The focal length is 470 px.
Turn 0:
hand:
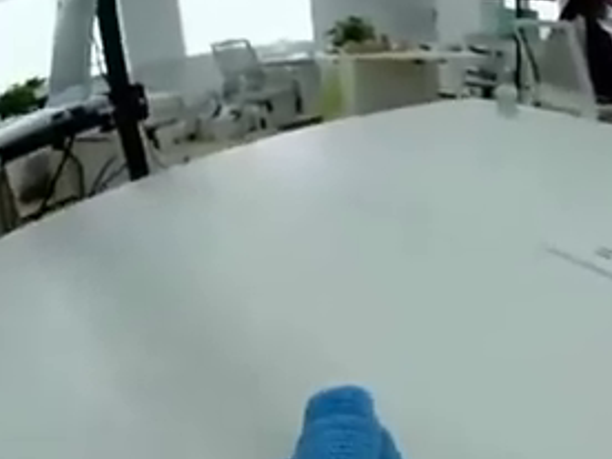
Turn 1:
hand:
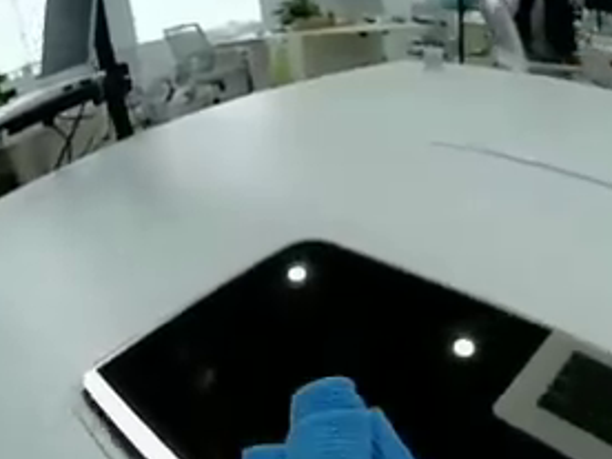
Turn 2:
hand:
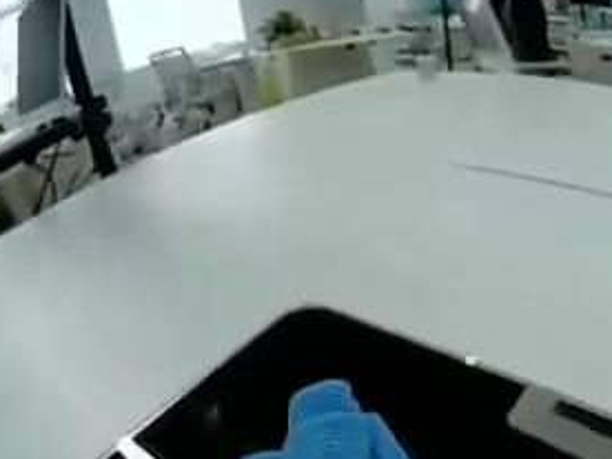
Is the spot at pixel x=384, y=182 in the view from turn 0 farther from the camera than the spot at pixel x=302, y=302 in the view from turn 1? Yes
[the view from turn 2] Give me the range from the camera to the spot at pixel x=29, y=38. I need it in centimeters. 70.5 cm
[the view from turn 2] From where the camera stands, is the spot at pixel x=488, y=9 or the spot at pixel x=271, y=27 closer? The spot at pixel x=488, y=9
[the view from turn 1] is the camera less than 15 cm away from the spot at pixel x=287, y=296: No
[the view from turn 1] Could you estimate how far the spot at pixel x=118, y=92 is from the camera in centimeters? 83.1 cm
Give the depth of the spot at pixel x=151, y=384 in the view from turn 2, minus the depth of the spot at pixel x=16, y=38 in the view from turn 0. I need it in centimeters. -336.3 cm
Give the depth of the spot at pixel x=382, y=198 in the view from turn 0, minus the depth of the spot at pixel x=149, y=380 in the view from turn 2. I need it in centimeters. 18.6 cm
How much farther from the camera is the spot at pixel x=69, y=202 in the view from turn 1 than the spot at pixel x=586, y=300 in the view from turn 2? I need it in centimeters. 25.2 cm
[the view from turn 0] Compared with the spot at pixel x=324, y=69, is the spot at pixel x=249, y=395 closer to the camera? Yes
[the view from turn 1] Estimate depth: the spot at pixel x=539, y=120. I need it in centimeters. 53.1 cm
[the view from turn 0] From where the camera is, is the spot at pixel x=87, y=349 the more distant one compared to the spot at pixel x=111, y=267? No
